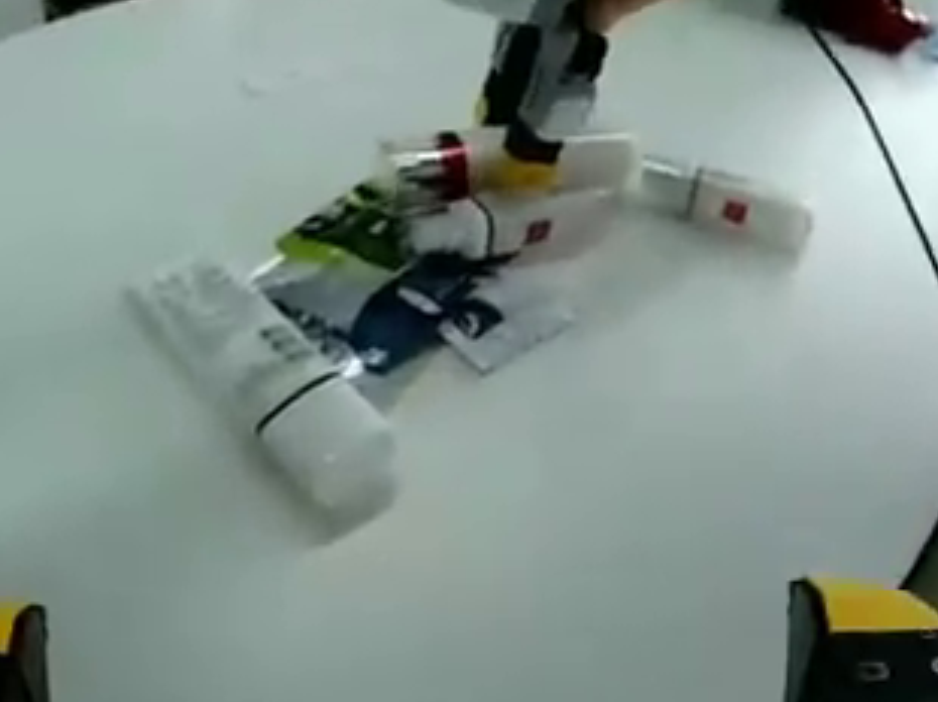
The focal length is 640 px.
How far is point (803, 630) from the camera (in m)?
0.09
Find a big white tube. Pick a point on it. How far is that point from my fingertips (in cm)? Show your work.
Where the fingertips would meet: at (400, 546), depth: about 12.4 cm
Big white tube: at (282, 379), depth: about 24.5 cm
Forward = object depth - fingertip depth = 24.5 - 12.4 = 12.1 cm
Right of the fingertips: about -4.8 cm
Down from the fingertips: about -1.9 cm
Total distance = sqrt(forward^2 + right^2 + down^2) = sqrt(12.1^2 + (-4.8)^2 + (-1.9)^2) = 13.2 cm
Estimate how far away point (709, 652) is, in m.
0.18
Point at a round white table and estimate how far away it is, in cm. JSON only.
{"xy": [646, 570], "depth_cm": 21.0}
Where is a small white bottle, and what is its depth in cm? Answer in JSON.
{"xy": [733, 207], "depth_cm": 36.6}
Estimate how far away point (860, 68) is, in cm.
72.5
